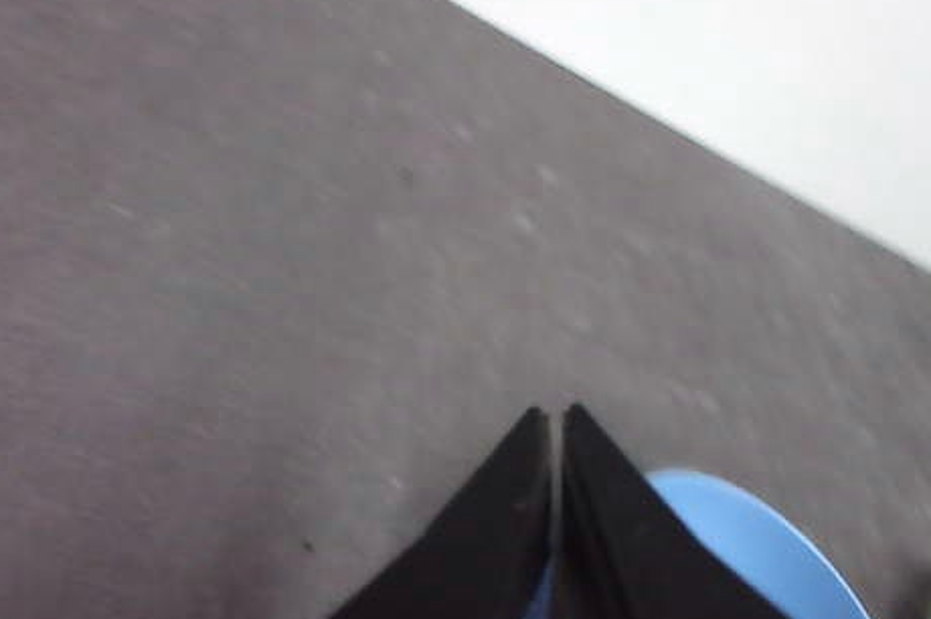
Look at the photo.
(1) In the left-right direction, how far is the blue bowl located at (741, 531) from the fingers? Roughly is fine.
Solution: Roughly 0.07 m right.
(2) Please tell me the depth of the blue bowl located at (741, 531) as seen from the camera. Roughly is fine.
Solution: Looks like 0.38 m.
